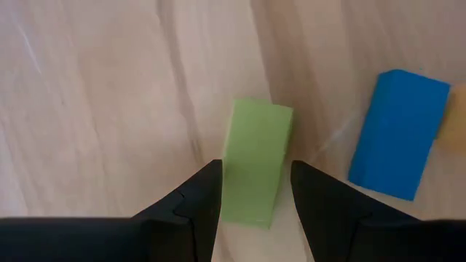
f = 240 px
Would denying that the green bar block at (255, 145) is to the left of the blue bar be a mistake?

yes

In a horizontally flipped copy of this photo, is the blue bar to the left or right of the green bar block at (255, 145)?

left

